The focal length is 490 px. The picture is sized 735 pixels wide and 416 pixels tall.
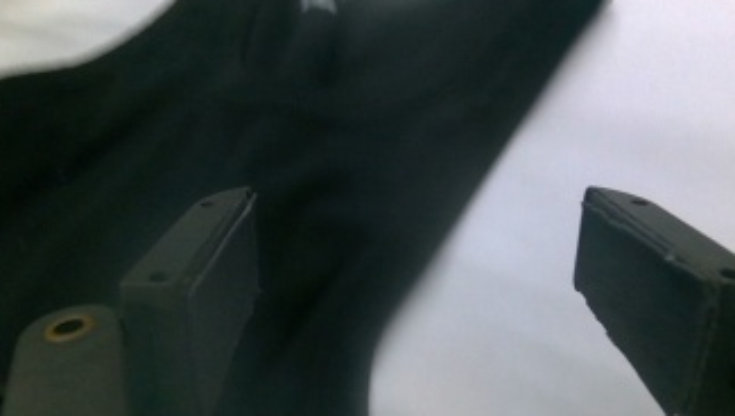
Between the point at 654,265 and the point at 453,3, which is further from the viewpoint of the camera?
the point at 453,3

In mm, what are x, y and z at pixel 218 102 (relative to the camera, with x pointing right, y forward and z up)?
(-68, 224, 48)

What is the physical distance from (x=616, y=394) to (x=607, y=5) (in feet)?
0.546

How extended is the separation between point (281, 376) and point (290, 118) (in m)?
0.107

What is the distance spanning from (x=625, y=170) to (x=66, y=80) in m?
0.255

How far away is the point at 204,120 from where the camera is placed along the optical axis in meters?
0.219

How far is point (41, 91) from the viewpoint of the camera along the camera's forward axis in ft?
0.765

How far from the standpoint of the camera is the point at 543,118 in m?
0.189

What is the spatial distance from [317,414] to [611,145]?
137mm

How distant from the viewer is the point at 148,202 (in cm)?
20.2

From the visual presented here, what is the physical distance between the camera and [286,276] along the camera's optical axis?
174 millimetres

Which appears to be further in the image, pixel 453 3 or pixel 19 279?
pixel 453 3

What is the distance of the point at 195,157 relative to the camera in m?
0.210

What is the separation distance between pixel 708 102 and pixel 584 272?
0.416 feet

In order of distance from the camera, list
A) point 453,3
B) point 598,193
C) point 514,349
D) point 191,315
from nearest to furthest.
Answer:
point 191,315 < point 598,193 < point 514,349 < point 453,3

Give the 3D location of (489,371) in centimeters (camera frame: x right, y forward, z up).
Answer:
(3.6, 14.6, -4.8)

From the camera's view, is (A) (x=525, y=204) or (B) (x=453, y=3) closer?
(A) (x=525, y=204)

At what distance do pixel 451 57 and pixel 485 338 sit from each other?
12.4 centimetres

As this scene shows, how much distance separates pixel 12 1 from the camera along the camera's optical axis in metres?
0.317

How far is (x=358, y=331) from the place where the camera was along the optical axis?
160 millimetres

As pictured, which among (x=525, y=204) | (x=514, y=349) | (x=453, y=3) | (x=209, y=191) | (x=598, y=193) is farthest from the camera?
(x=453, y=3)

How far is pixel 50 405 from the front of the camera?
0.053 metres

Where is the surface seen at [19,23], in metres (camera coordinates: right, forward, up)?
(-0.216, 0.300, 0.115)
